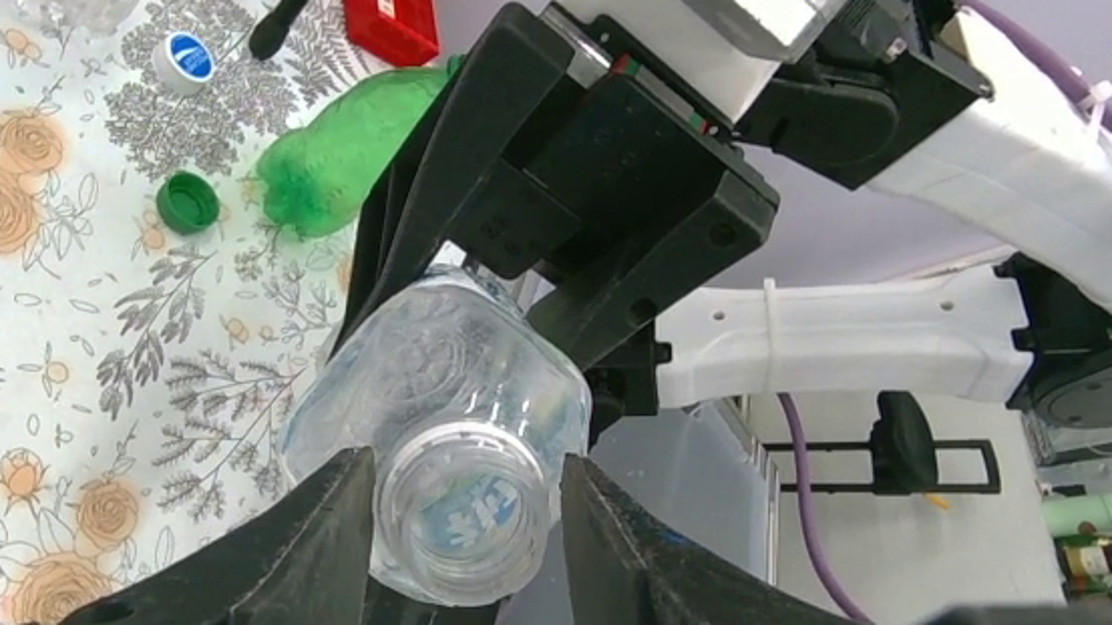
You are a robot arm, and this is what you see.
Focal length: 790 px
Q: Jaw opening for the green cap at 183,197? Use meters.
A: 0.031 m.
Q: Distance of the green cap at 183,197 from the lens? Use meters.
A: 0.411 m.
Q: Between the bottle cap at 179,61 and the green bottle at 318,171, what's the distance? Use meters.
A: 0.094 m.
